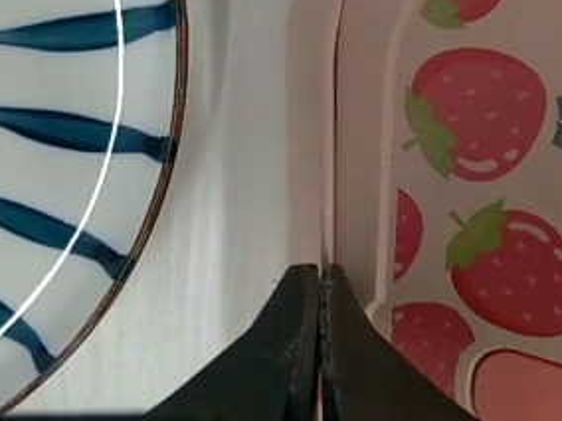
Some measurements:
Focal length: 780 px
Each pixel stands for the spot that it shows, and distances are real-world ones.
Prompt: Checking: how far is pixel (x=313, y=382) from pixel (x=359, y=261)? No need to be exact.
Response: 0.06 meters

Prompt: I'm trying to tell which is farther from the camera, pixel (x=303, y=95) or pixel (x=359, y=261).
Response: pixel (x=303, y=95)

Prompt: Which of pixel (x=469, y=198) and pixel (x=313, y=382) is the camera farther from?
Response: pixel (x=469, y=198)

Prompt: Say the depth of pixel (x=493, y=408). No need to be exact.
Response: 0.15 meters

